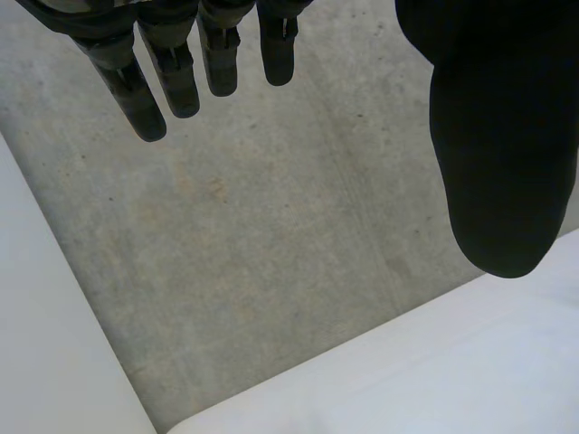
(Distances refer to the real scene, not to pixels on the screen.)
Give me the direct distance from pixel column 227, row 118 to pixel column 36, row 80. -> 35.3 centimeters.
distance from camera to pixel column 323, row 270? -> 74.2 centimeters.
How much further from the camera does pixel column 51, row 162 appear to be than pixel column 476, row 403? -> 17.6 centimeters.
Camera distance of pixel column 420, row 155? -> 74.9 centimeters.
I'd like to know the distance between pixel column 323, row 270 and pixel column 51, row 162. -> 56.7 centimeters.
